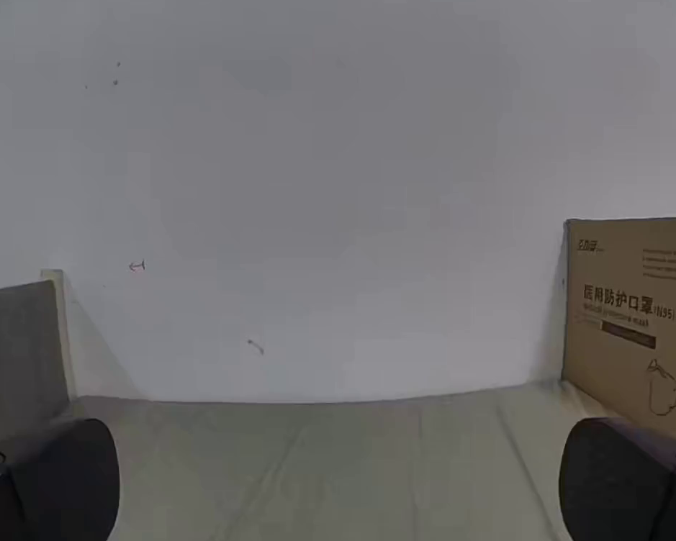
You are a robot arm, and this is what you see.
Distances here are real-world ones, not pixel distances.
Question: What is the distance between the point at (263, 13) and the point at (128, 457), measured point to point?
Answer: That's roughly 119.2 centimeters.

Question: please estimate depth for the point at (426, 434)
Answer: The camera is 88.7 centimeters from the point at (426, 434).

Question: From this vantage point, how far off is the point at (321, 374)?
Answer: The camera is 111.4 centimeters from the point at (321, 374).

